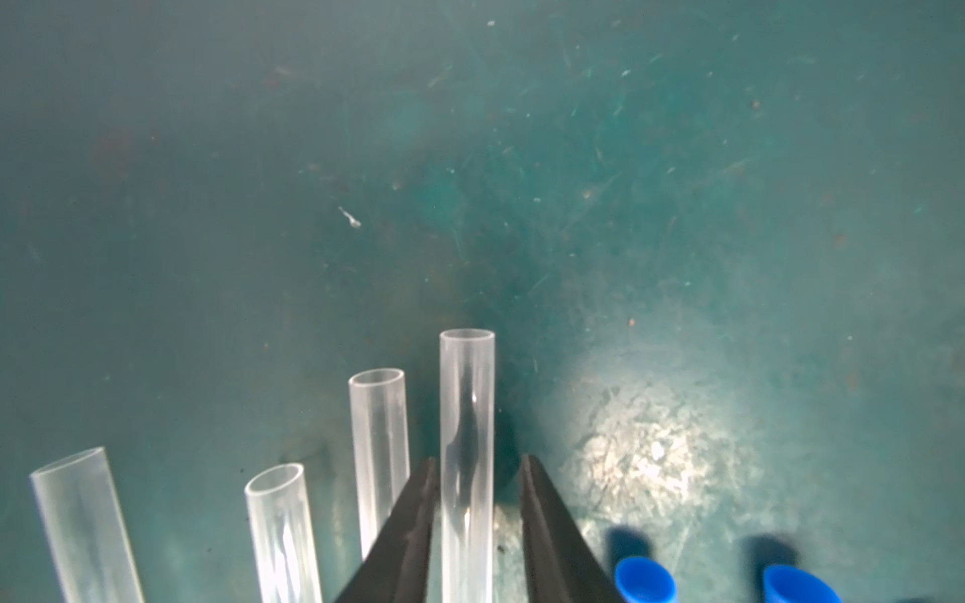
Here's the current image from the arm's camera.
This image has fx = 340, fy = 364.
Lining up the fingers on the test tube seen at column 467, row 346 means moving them 0.00 m left and 0.03 m up.
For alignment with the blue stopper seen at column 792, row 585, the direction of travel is right.
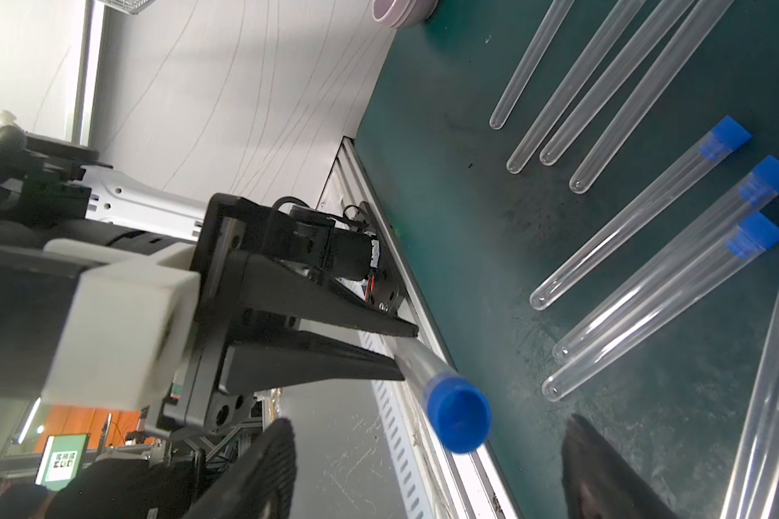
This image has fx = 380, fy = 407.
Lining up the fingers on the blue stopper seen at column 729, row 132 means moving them 0.16 m right and 0.04 m up.
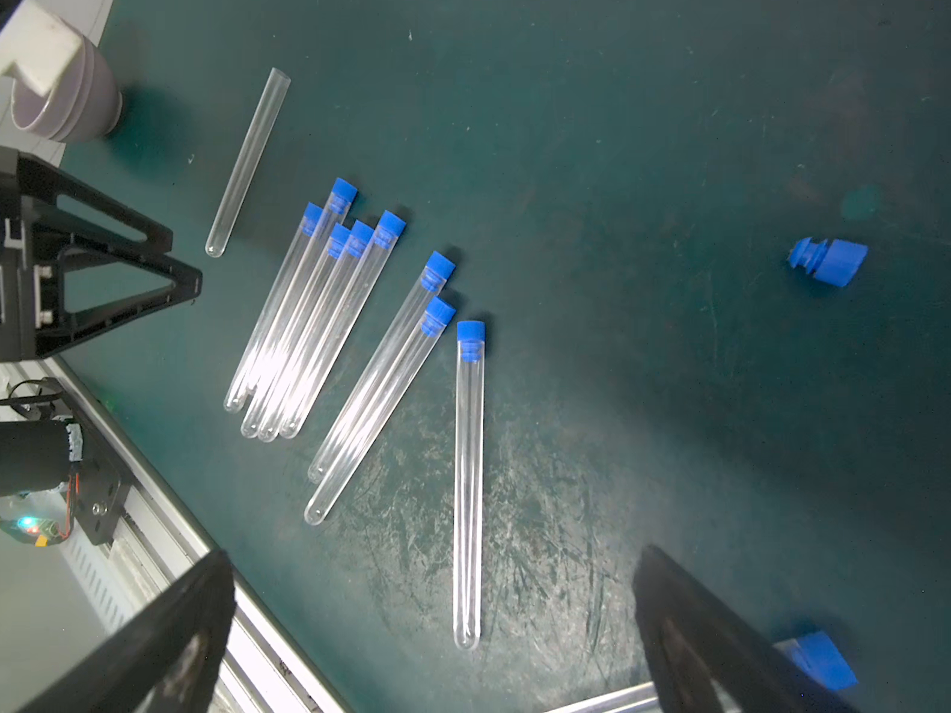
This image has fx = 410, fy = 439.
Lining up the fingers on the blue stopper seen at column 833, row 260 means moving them 0.16 m right and 0.04 m up.
